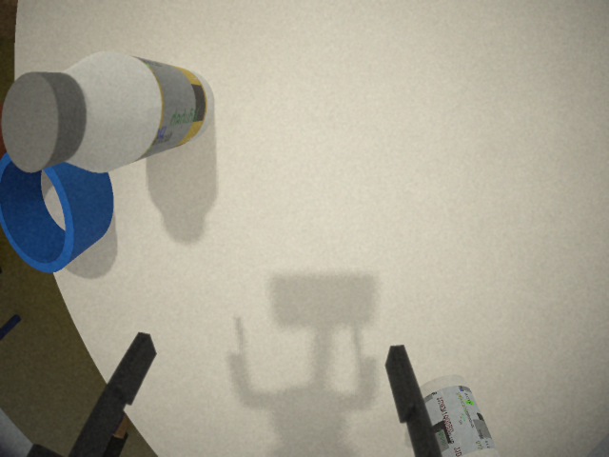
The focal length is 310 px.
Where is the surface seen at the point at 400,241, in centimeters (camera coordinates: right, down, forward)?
(6.5, 0.9, 20.1)

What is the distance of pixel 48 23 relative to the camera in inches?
5.43

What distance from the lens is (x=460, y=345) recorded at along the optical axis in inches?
9.43

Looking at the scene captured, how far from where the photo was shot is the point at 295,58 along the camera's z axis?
0.159m

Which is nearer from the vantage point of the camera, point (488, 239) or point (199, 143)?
point (199, 143)

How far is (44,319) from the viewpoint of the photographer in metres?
1.406

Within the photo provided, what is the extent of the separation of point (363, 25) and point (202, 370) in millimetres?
304

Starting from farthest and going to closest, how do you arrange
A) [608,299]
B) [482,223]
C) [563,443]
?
[563,443] > [608,299] > [482,223]

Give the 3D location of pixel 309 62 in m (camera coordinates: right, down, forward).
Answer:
(0.003, -0.096, 0.159)

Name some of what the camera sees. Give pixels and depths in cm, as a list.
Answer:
- bottle (104, 112): 7.8 cm

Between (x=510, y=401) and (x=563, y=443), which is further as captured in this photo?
(x=563, y=443)

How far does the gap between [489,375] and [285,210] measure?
277 millimetres

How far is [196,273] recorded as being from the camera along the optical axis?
214mm

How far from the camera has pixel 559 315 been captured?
231mm

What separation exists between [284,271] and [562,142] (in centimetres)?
23.5

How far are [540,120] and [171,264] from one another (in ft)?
0.953

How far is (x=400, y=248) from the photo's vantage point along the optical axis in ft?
0.666

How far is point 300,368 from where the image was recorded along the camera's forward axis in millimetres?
249
